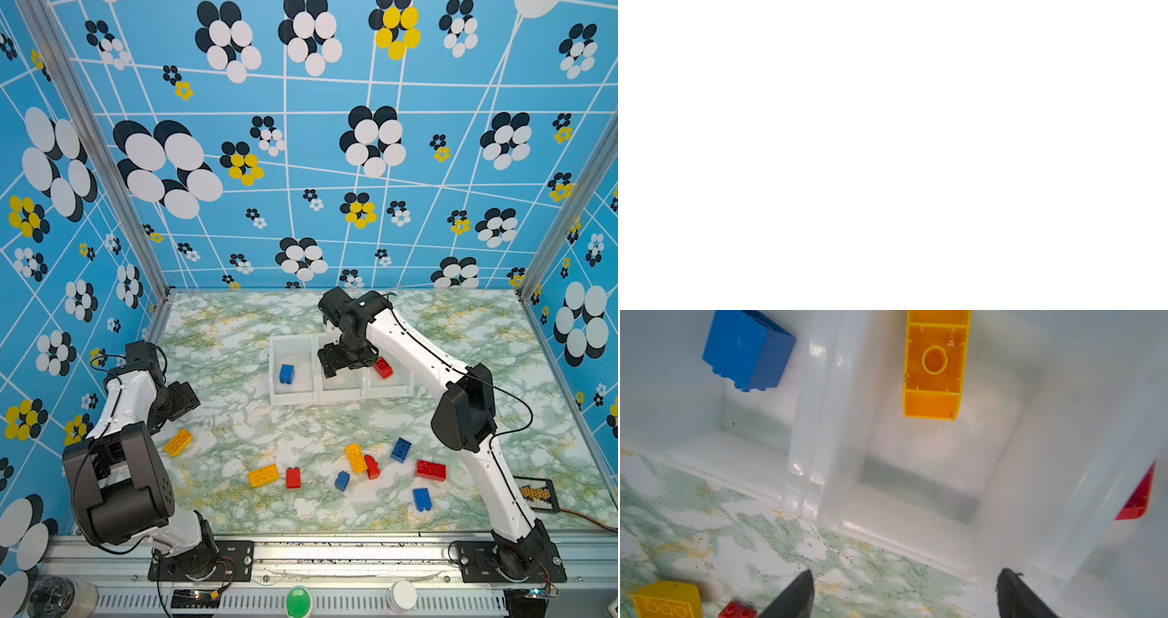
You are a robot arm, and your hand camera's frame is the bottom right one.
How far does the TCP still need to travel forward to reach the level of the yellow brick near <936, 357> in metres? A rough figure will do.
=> 0.07 meters
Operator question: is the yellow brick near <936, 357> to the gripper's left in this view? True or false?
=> False
